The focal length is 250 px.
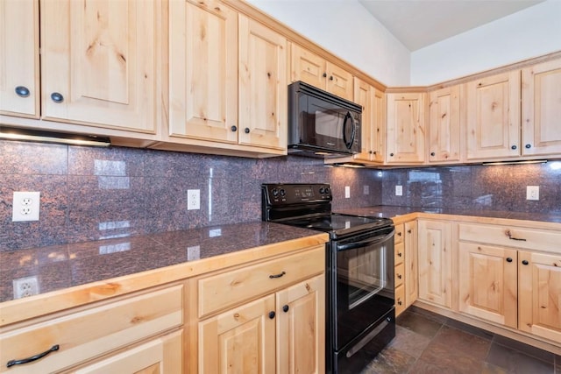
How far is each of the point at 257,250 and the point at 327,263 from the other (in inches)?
20.3

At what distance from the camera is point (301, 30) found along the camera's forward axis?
2.00 m

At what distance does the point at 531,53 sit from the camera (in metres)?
2.39

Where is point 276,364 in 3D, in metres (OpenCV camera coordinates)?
(-0.02, 0.80, 1.14)

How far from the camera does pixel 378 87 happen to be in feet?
7.97

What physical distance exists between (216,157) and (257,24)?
79cm

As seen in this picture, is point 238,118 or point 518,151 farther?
point 518,151

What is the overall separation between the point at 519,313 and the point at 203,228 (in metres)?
2.32

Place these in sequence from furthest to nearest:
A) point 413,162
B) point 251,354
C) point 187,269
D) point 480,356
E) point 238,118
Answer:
point 413,162 → point 480,356 → point 238,118 → point 251,354 → point 187,269

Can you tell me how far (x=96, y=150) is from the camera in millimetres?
1177

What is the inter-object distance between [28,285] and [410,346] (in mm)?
2199

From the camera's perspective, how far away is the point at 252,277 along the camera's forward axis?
1.04 m

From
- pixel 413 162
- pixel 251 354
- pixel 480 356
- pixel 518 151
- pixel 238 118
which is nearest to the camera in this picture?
pixel 251 354

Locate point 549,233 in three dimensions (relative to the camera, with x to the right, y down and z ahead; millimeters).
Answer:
(1820, 315, 1715)

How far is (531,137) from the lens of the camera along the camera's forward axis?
202 cm

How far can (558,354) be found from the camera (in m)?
1.73

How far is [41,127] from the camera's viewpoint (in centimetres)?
86

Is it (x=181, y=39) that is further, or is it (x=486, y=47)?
(x=486, y=47)

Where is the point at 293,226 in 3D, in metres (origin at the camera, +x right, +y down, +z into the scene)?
(0.08, 0.24, 1.57)

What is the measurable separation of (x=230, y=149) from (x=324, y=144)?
69cm

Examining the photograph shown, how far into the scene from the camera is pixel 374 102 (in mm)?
2389

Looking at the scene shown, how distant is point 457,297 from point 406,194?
1.16m

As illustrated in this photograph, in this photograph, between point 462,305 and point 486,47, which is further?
point 486,47
